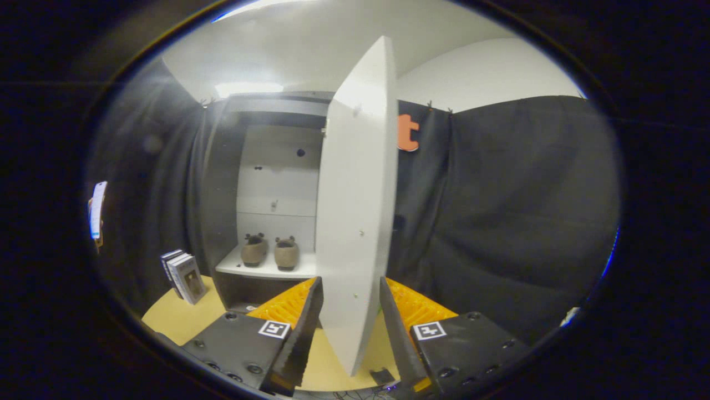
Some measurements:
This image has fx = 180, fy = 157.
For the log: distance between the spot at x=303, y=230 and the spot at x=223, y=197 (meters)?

0.377 m.

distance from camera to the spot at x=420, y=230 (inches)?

36.1 in.

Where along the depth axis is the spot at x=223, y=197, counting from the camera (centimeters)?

51.3 cm.

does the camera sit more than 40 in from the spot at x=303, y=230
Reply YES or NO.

NO.

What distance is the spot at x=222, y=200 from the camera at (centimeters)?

50.0 cm.

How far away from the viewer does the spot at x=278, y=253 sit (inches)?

20.3 in.

